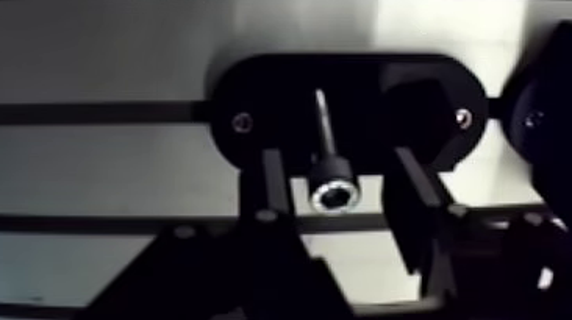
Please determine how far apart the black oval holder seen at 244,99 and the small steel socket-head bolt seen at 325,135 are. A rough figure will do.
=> 0.03 meters
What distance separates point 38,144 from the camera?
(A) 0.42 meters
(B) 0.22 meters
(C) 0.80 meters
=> B
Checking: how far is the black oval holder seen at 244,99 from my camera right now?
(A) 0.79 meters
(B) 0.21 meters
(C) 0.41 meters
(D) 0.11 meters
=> B
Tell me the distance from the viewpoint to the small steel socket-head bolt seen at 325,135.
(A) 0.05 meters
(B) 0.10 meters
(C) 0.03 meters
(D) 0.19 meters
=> D
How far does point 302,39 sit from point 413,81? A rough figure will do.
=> 0.04 meters
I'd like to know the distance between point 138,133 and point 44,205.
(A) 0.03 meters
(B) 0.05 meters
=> B
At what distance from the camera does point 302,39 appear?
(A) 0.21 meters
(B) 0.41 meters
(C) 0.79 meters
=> A
